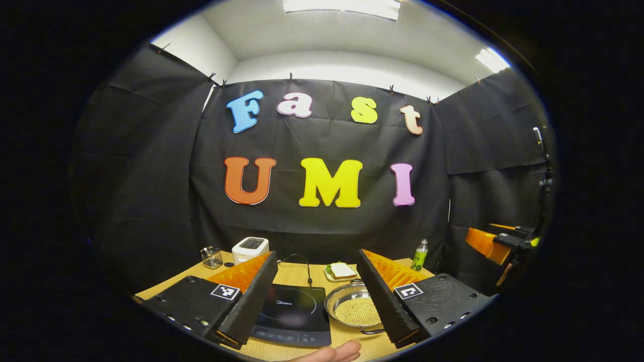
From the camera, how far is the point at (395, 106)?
95.5 cm

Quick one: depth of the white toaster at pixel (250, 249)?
55.5 cm

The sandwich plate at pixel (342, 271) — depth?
62.6 cm

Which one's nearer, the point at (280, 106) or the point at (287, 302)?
the point at (287, 302)

